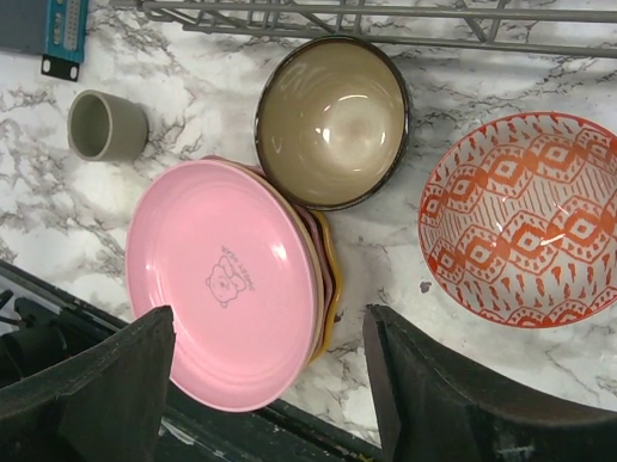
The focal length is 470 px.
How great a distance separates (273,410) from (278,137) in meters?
0.258

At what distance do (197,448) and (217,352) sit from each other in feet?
0.484

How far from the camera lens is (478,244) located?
31.2cm

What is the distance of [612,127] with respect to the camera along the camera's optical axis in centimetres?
28.7

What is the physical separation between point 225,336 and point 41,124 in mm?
381

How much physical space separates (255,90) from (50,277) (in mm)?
376

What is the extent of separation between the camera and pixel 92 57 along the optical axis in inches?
20.01

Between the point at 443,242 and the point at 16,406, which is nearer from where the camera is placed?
the point at 16,406

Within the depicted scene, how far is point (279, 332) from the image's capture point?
0.355m

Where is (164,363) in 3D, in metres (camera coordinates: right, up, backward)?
(-0.042, -0.039, -0.134)

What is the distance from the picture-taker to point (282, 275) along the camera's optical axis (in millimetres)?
347

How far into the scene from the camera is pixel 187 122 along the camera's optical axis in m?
0.448

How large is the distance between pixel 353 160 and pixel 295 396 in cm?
21.2

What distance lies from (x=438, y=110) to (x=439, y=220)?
0.086 m

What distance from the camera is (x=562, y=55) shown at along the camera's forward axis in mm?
298

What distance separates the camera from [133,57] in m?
0.477

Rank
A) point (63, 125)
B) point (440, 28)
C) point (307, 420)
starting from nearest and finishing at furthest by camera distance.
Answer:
point (440, 28), point (307, 420), point (63, 125)

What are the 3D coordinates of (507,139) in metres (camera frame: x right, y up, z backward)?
(0.116, 0.054, -0.281)

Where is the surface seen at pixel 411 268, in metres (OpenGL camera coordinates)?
(0.077, -0.028, -0.351)

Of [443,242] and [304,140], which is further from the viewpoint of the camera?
[304,140]

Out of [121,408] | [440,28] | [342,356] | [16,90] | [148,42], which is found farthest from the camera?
[16,90]

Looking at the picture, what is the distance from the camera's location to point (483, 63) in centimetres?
31.9

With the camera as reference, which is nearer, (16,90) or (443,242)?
(443,242)
